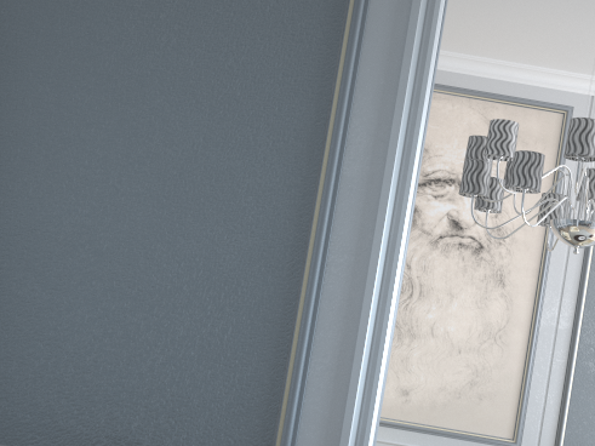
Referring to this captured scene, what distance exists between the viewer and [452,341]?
18.7 feet

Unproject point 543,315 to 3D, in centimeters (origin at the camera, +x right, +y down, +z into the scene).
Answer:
(130, 49, 572)

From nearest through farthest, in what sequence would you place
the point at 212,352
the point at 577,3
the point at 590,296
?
the point at 212,352
the point at 577,3
the point at 590,296

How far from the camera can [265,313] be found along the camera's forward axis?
2029 millimetres

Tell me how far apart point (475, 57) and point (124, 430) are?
165 inches

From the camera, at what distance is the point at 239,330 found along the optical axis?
2.02 metres

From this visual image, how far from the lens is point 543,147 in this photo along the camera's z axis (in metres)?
5.83

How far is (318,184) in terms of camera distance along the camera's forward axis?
2059 mm

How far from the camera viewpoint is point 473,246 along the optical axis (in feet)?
18.9

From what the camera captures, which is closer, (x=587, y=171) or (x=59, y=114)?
(x=59, y=114)

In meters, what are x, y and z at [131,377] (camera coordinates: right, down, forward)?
(-0.31, 0.29, 2.00)

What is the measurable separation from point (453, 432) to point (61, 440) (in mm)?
3919

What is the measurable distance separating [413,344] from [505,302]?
538 millimetres

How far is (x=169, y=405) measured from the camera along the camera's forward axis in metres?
2.00

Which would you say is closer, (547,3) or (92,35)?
(92,35)

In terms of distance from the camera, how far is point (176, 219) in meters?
2.04

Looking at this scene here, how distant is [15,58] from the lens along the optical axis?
6.77ft

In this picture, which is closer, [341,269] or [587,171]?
[341,269]

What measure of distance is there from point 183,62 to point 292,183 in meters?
0.31

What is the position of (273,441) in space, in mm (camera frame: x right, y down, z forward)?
(-46, 413, 2008)

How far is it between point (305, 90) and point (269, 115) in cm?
9

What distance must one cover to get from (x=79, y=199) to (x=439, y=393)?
3.91 meters

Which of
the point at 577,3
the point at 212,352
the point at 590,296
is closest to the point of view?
the point at 212,352
